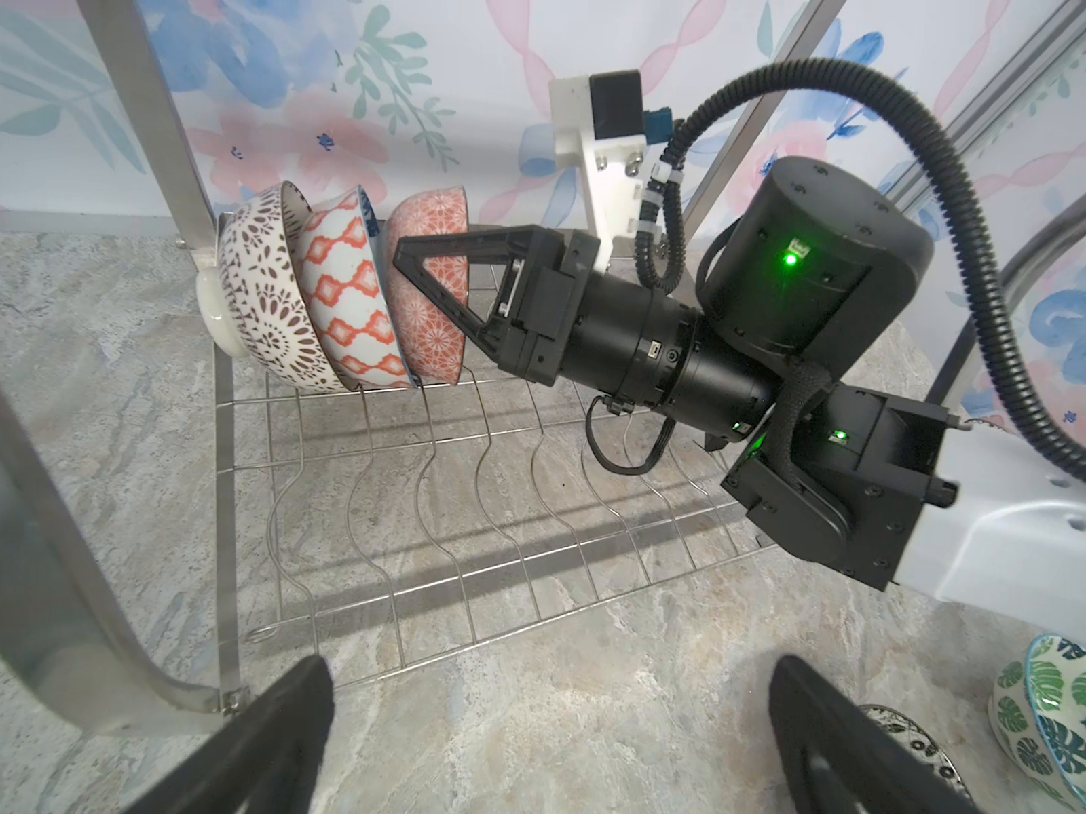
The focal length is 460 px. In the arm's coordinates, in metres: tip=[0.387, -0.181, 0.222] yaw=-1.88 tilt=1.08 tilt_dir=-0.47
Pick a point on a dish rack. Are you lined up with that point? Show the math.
Dish rack: at (428, 521)
Where the gripper would land if lowered straight down: (450, 722)
Error right in the image ~ -0.028 m
Error up in the image ~ 0.110 m
Image right, in the arm's axes = (cos(yaw), sin(yaw)) = (cos(-1.88), sin(-1.88)) = (-0.304, -0.953)
Image up, in the arm's axes = (-sin(yaw), cos(yaw)) = (0.953, -0.304)
Move = error right * image right + error up * image up = -0.028 * (-0.304, -0.953) + 0.110 * (0.953, -0.304) = (0.113, -0.007) m
New position = tip + move = (0.387, -0.181) + (0.113, -0.007) = (0.500, -0.188) m
Distance to move = sqrt(0.113**2 + (-0.007)**2) = 0.113 m
Lined up (within 0.02 m)? 0.113 >= 0.02, so no
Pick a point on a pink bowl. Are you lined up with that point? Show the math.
Pink bowl: at (433, 213)
Where the gripper would land if lowered straight down: (450, 722)
Error right in the image ~ -0.050 m
Error up in the image ~ 0.219 m
Image right, in the arm's axes = (cos(yaw), sin(yaw)) = (cos(-1.88), sin(-1.88)) = (-0.304, -0.953)
Image up, in the arm's axes = (-sin(yaw), cos(yaw)) = (0.953, -0.304)
Move = error right * image right + error up * image up = -0.050 * (-0.304, -0.953) + 0.219 * (0.953, -0.304) = (0.224, -0.019) m
New position = tip + move = (0.387, -0.181) + (0.224, -0.019) = (0.611, -0.200) m
Distance to move = sqrt(0.224**2 + (-0.019)**2) = 0.225 m
Lined up (within 0.02 m)? 0.225 >= 0.02, so no
